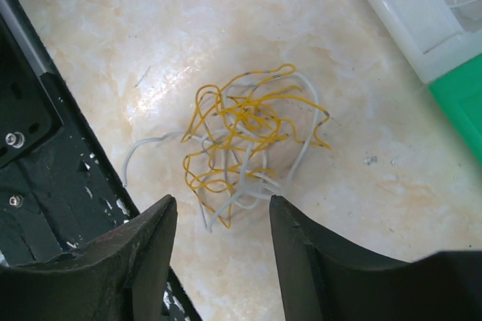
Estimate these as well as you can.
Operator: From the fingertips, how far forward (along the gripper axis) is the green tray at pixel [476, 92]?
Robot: 1.8 inches
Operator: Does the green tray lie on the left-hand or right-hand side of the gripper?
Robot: Right
